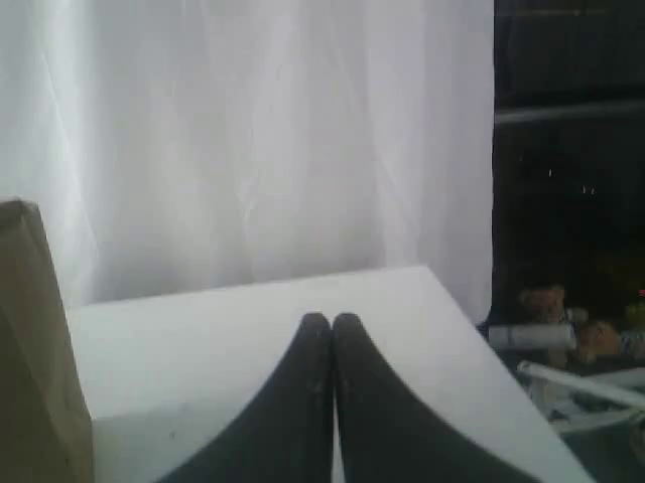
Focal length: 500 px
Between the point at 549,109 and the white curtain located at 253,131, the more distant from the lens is the point at 549,109.
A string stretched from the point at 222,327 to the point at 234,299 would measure eight centimetres.
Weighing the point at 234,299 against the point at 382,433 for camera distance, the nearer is the point at 382,433.
